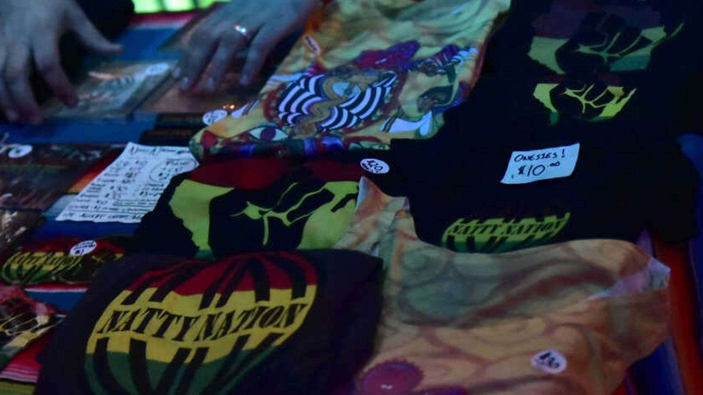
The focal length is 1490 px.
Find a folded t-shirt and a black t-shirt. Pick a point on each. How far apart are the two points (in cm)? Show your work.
Folded t-shirt: pixel (214, 334), depth: about 133.0 cm
Black t-shirt: pixel (588, 111), depth: about 149.9 cm
Difference across the image: about 42.9 cm
Depth difference = 149.9 - 133.0 = 16.9 cm
Total distance = sqrt(difference across the image^2 + depth difference^2) = sqrt(42.9^2 + 16.9^2) = 46.1 cm
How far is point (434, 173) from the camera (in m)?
1.491
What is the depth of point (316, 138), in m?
1.598
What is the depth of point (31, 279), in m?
1.569
